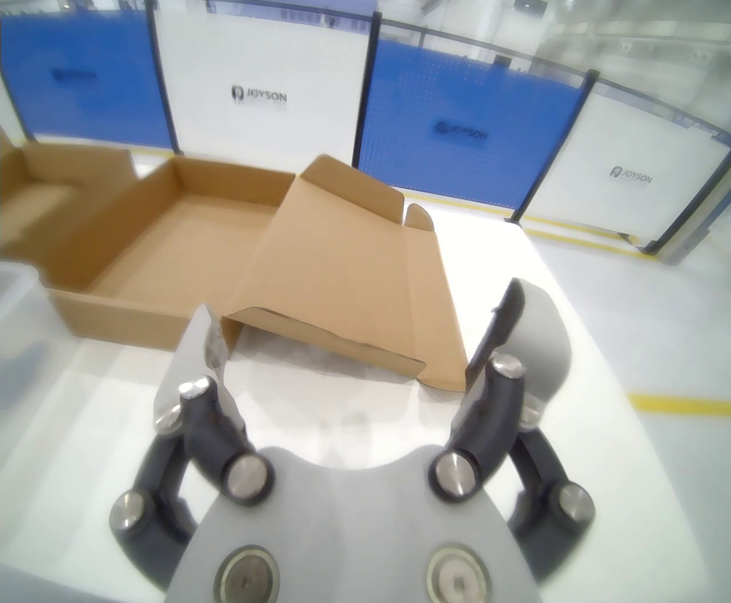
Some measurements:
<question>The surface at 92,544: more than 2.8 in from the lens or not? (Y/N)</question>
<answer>Y</answer>
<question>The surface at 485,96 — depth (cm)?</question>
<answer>184.0</answer>
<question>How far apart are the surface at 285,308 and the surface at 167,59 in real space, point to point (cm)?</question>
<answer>259.8</answer>
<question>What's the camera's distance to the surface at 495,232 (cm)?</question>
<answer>55.8</answer>
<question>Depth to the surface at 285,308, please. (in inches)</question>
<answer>10.6</answer>
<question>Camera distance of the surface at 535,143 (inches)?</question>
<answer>80.0</answer>
